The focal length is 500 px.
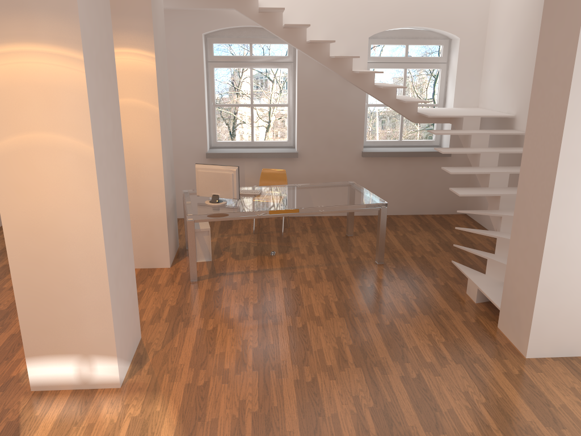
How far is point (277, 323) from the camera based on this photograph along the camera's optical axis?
4568 millimetres

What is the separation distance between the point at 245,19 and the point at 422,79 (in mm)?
3924

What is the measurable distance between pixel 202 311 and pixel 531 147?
3182 mm

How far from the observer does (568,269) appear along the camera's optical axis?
3.83 metres

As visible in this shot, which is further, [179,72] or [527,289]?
[179,72]

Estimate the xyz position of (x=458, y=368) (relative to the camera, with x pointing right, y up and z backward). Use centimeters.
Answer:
(130, -117, -391)

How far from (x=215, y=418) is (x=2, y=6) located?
282 cm

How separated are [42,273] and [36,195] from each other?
54 centimetres

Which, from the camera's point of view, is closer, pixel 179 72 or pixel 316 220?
pixel 179 72

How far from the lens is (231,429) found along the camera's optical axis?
3250 millimetres

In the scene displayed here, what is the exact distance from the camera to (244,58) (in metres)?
7.29

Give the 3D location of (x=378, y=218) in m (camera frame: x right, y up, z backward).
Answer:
(1.01, 0.00, -5.78)

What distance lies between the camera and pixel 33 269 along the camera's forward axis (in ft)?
11.0

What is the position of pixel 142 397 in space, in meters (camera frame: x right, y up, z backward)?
(-1.05, -1.27, -3.56)

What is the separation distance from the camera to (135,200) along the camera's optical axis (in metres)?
5.52

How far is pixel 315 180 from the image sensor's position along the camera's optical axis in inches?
298

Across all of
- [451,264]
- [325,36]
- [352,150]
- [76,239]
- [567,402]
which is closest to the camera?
[76,239]

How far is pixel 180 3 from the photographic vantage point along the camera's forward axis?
6.11 metres

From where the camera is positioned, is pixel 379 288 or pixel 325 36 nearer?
pixel 379 288

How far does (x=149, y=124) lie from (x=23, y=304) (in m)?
2.46

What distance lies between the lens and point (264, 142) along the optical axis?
7.67m

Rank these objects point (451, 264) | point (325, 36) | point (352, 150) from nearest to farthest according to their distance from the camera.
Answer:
point (451, 264)
point (325, 36)
point (352, 150)

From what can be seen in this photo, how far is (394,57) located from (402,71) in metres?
1.90
